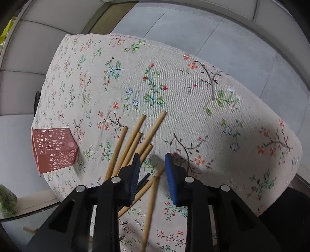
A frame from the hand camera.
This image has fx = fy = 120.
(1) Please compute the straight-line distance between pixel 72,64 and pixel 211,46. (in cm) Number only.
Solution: 49.6
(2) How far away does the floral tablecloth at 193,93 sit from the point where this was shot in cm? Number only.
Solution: 11.2
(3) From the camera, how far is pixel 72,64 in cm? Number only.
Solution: 22.5
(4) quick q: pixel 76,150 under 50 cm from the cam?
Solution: Yep
